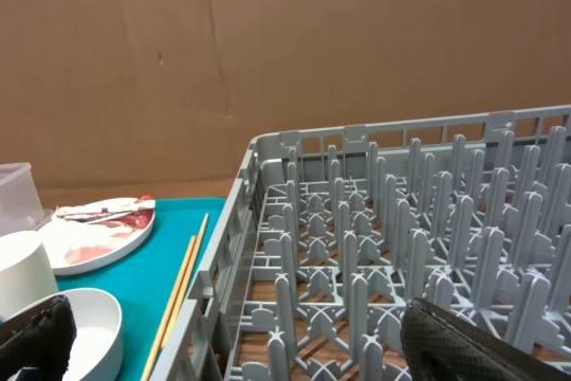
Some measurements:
* **lateral move to align with the teal tray near column 148, row 269:** 11 cm left
* **the teal tray near column 148, row 269 ahead of fingertips along the tool axis:** 28 cm
* **left or right from the fingertips to the cup near column 4, row 270:** Left
* **range to the grey dish rack near column 364, row 225 from gripper tips:** 35 cm
